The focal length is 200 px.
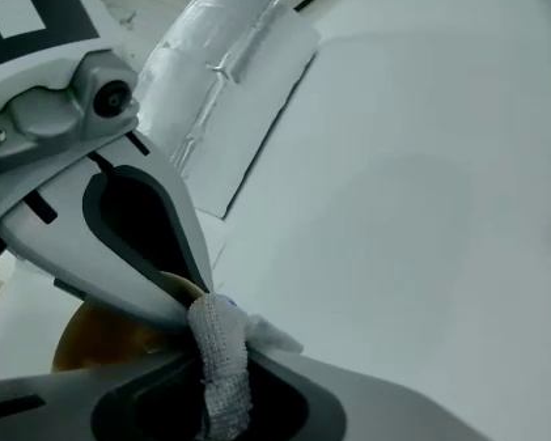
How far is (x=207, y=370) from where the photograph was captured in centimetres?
7.0

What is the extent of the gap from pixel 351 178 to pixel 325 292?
17.6 cm

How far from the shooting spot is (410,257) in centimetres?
20.8

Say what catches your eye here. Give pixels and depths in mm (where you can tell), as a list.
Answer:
- whitish knit cloth (223, 364): 72 mm
- brown bowl (97, 342)

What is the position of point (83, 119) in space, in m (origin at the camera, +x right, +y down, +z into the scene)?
(-0.070, -0.042, 0.049)

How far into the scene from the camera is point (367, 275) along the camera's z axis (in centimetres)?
23.4

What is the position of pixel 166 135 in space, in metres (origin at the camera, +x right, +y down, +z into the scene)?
(-0.258, -0.220, 0.422)

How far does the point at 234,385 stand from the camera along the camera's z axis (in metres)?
0.066

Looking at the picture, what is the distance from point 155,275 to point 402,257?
245 millimetres

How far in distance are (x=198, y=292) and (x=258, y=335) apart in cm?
4.4

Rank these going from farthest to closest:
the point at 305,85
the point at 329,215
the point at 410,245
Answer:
the point at 305,85, the point at 329,215, the point at 410,245

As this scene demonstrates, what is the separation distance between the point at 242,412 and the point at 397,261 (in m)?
0.220

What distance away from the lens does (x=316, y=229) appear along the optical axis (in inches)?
12.61

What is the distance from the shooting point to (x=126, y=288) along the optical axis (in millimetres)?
60

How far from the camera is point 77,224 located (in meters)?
0.050

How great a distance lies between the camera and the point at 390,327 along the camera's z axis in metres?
0.188

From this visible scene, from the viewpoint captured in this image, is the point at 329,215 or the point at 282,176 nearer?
the point at 329,215

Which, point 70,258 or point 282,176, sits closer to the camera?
point 70,258
